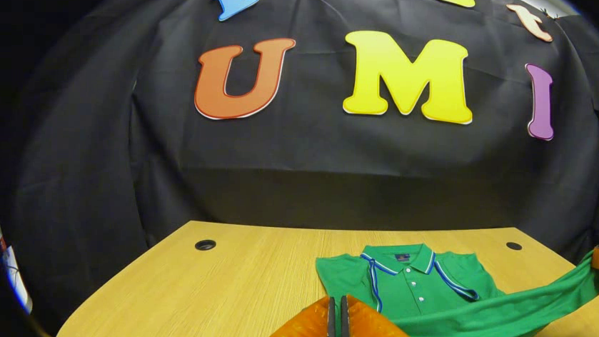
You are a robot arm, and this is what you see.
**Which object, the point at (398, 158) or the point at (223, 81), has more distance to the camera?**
the point at (223, 81)

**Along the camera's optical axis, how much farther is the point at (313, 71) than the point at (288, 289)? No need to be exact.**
10 inches

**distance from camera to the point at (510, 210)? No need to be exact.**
18 inches

